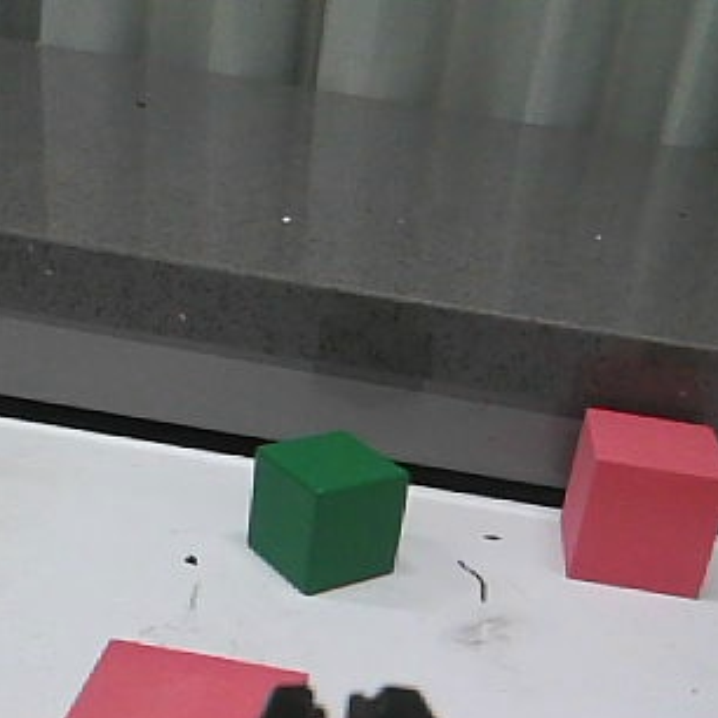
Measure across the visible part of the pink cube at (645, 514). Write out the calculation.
True size ≈ 8.1 cm
Opposite edges: (634, 588), (661, 418)
Size in pixels = √((661 − 634)² + (588 − 418)²) = 172 px
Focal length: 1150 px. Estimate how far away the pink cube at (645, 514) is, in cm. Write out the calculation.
Distance from the camera = focal length × true size ÷ size in pixels = 1150 × 8.1 ÷ 172 = 54.2 cm
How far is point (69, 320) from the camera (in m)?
0.574
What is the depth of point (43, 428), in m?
0.589
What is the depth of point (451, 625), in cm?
47.4
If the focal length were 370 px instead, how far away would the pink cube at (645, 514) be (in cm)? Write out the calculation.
Distance from the camera = focal length × true size ÷ size in pixels = 370 × 8.1 ÷ 172 = 17.4 cm
